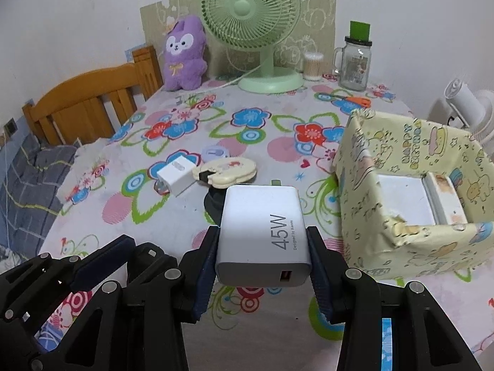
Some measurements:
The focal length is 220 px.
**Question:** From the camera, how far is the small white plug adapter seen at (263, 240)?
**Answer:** 10.2 centimeters.

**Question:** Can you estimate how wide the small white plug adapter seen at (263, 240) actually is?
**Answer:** 4.3 centimeters.

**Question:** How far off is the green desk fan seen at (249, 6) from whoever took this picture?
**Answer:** 32.1 centimeters.

